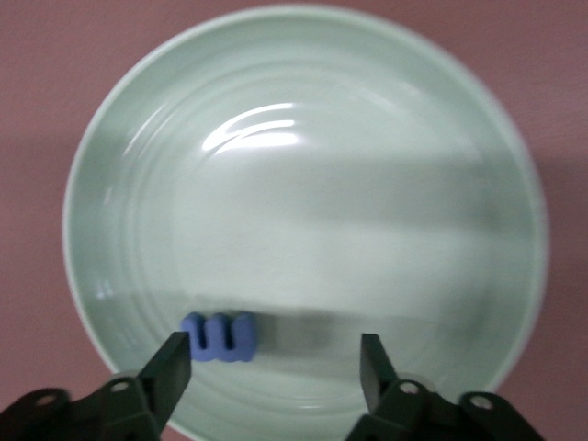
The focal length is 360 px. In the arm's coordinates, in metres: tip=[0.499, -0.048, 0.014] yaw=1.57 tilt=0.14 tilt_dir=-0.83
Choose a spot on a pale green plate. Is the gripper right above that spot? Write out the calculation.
Pale green plate: pixel (299, 165)
Where the gripper would land: (280, 340)
Gap right in the image ≈ 0.011 m
Gap up in the image ≈ 0.088 m
Image right, in the arm's axes = (cos(yaw), sin(yaw)) = (cos(1.57), sin(1.57)) = (0.001, 1.000)
Image up, in the arm's axes = (-sin(yaw), cos(yaw)) = (-1.000, 0.001)
Move = gap right × image right + gap up × image up = 0.011 × (0.001, 1.000) + 0.088 × (-1.000, 0.001) = (-0.088, 0.011) m
New position = tip + move = (0.499, -0.048) + (-0.088, 0.011) = (0.411, -0.037) m
Length of the move = √((-0.088)² + 0.011²) = 0.089 m
Lined up (within 0.02 m)? 0.089 ≥ 0.02, so no
